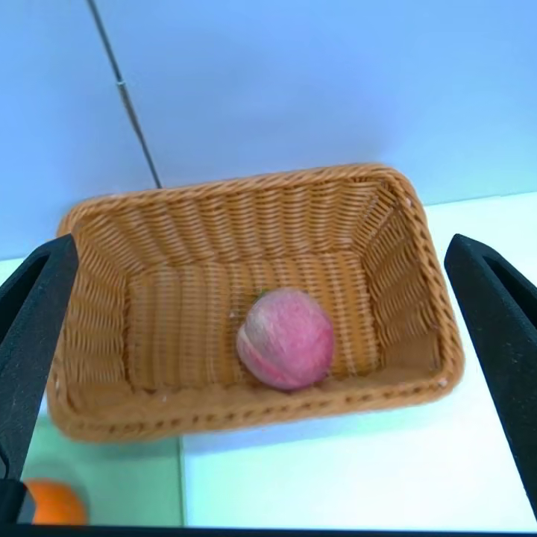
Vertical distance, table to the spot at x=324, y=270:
1.6 cm
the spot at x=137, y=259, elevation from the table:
3.0 cm
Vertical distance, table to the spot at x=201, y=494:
0.0 cm
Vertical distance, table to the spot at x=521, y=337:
33.7 cm
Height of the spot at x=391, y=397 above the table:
8.8 cm
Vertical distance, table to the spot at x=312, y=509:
0.0 cm
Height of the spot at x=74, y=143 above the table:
15.7 cm
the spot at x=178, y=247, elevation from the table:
3.6 cm
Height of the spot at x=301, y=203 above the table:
7.2 cm
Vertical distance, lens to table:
42.5 cm
